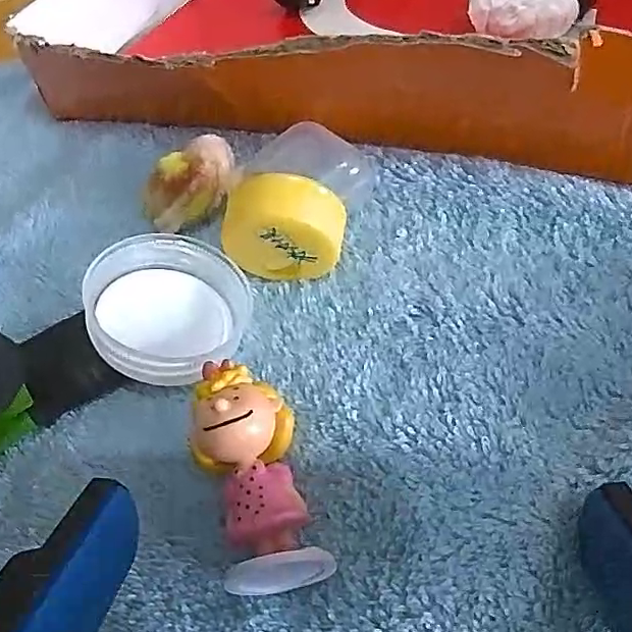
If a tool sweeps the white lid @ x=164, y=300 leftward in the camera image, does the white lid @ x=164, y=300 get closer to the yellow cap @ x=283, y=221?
no
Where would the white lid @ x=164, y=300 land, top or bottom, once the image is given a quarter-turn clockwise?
top
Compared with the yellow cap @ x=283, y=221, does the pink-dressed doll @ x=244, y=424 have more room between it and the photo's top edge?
yes
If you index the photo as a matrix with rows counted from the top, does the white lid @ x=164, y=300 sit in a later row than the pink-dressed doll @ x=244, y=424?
no
